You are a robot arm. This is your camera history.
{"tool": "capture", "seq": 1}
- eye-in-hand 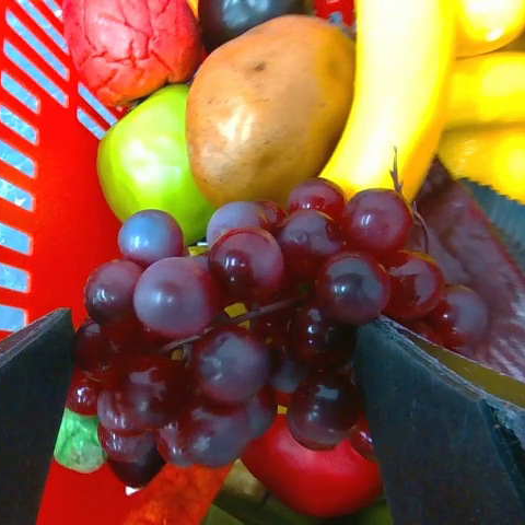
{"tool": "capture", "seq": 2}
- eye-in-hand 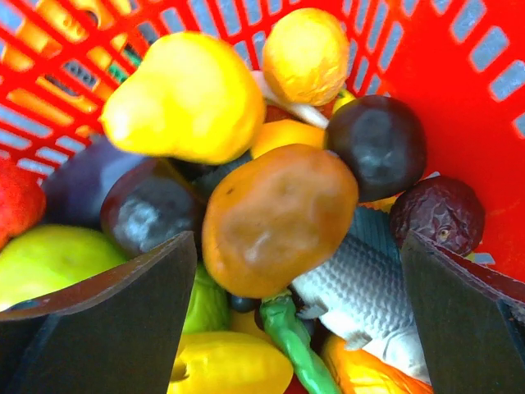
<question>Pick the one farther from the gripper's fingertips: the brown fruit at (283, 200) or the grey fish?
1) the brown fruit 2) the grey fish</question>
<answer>2</answer>
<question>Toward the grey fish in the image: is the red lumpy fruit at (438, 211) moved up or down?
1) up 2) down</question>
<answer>2</answer>
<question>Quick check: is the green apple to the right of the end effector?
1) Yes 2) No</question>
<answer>2</answer>
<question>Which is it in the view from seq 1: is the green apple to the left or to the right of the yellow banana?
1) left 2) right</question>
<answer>1</answer>
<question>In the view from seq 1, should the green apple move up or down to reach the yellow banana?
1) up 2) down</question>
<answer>1</answer>
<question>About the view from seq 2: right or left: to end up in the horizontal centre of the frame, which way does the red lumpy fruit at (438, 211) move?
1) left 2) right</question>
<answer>1</answer>
